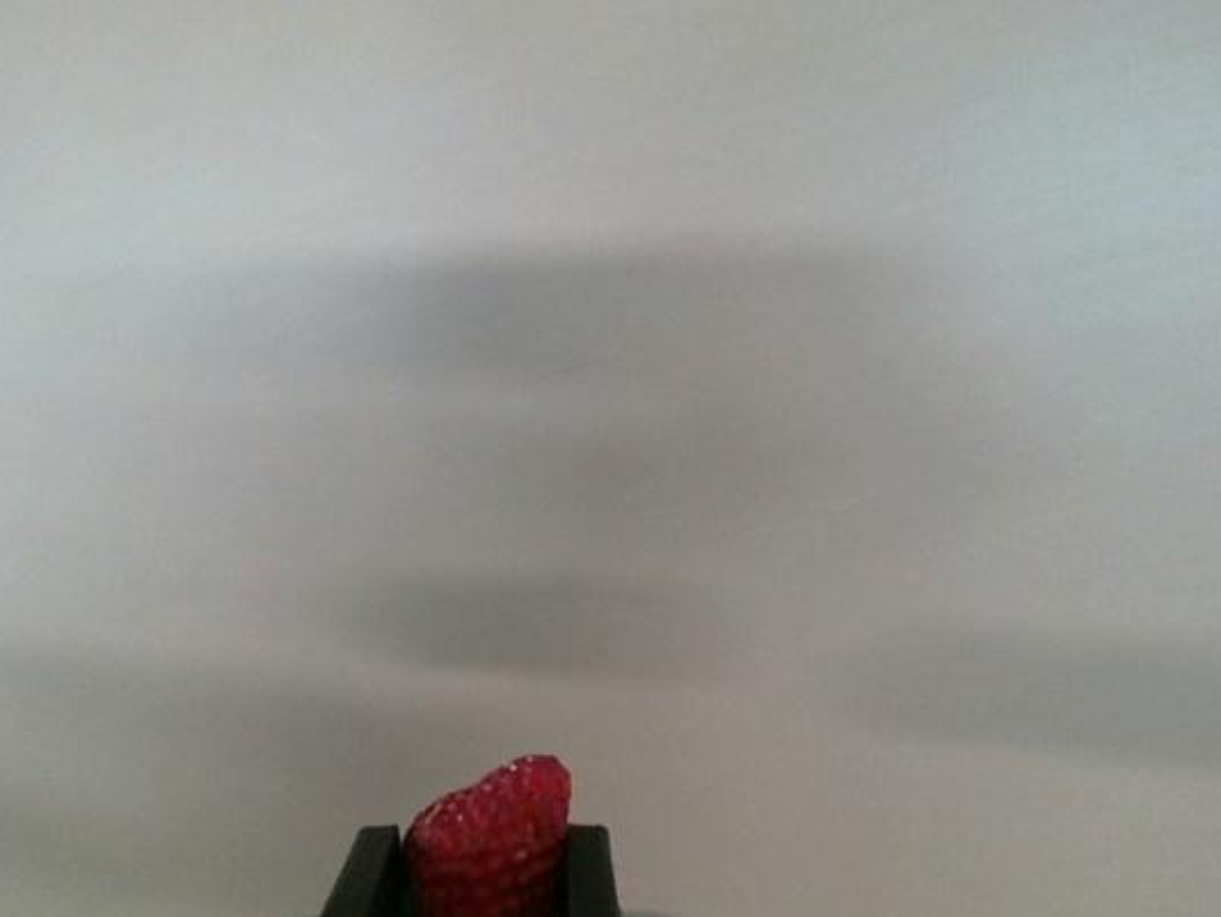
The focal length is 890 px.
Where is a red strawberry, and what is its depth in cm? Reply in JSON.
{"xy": [485, 847], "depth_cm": 14.2}
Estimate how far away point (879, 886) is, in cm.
27.1
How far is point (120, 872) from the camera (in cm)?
38.0
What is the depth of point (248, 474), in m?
0.299
